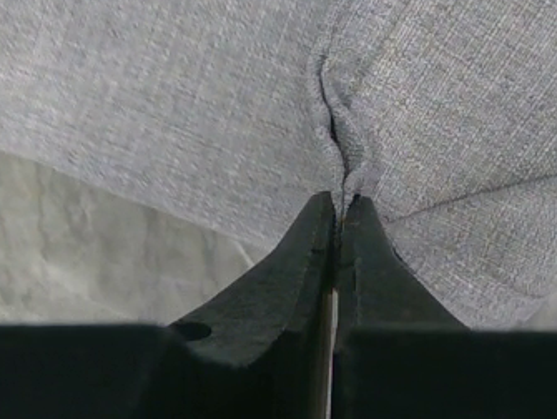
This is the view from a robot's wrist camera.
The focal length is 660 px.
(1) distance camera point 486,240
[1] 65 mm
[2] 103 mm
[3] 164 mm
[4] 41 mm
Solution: [3]
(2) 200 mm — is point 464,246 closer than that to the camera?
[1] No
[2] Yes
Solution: [2]
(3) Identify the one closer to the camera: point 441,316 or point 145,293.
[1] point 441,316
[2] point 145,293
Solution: [1]
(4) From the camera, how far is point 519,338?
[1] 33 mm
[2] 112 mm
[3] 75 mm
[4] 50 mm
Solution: [1]
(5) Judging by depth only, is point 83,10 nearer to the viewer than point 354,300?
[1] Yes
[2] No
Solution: [2]
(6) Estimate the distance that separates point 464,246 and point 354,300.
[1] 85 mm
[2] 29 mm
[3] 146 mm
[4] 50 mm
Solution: [1]
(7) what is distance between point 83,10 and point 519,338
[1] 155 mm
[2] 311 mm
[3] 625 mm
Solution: [1]
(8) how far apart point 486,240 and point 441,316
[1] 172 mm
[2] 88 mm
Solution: [2]
